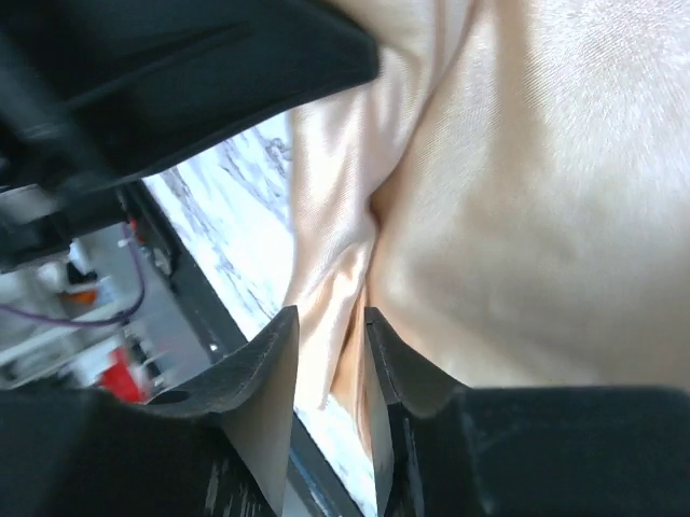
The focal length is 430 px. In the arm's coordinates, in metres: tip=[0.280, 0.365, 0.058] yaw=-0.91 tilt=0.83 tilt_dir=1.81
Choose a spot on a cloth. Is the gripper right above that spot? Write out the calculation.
Cloth: at (492, 194)
Spot straight below the gripper: (398, 273)
Offset right in the picture ≈ 0.034 m
Offset up in the picture ≈ 0.046 m
Picture right, in the arm's axes = (cos(yaw), sin(yaw)) = (cos(-0.91), sin(-0.91)) = (0.614, -0.790)
Picture up, in the arm's axes = (-sin(yaw), cos(yaw)) = (0.790, 0.614)
Move = offset right · picture right + offset up · picture up = 0.034 · (0.614, -0.790) + 0.046 · (0.790, 0.614) = (0.057, 0.001) m
Goal = tip + move = (0.280, 0.365) + (0.057, 0.001) = (0.337, 0.366) m
Length of the move = √(0.057² + 0.001²) = 0.057 m
Lined up (within 0.02 m)? 0.057 ≥ 0.02, so no
